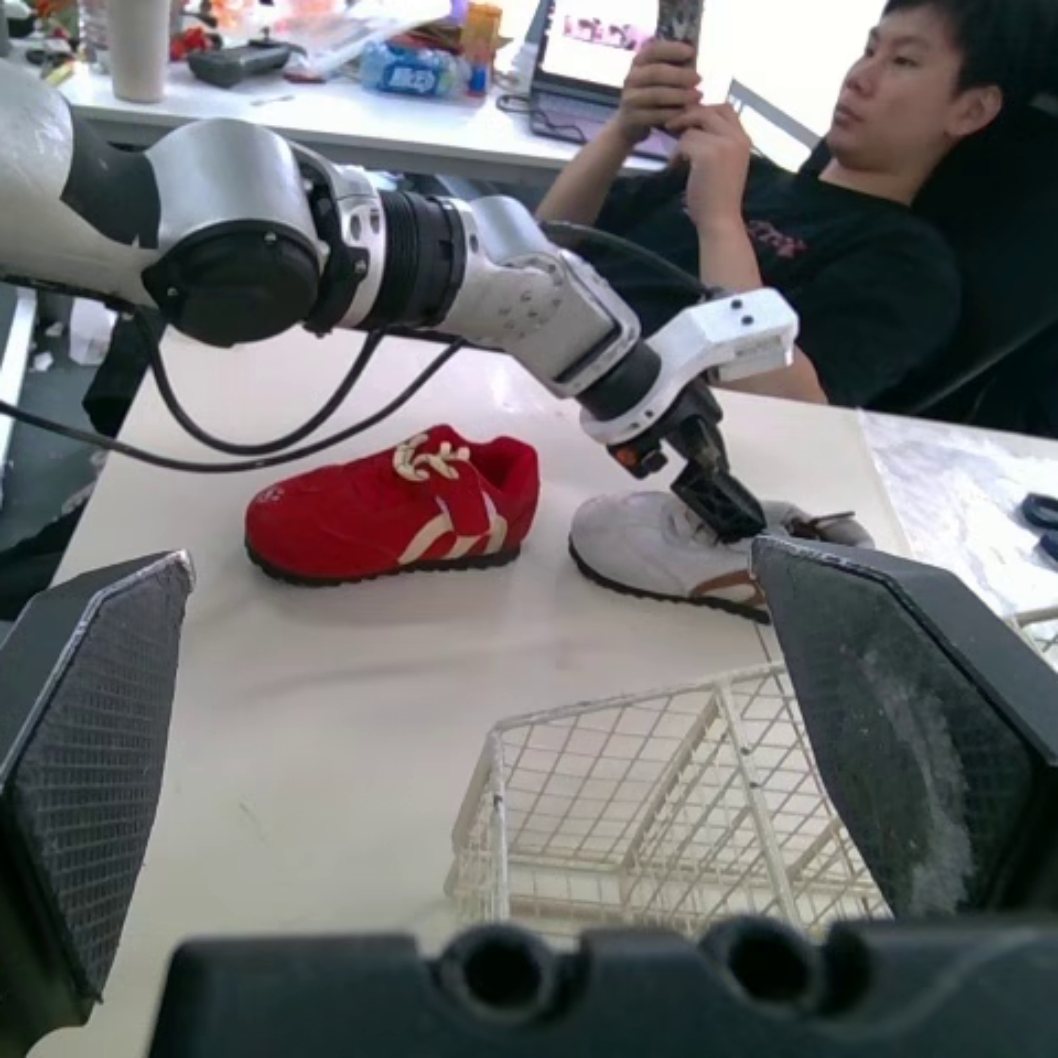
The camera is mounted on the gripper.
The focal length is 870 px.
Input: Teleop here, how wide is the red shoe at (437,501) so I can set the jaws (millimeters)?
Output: 68 mm
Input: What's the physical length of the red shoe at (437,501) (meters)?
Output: 0.156 m
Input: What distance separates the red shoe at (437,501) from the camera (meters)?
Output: 0.449 m
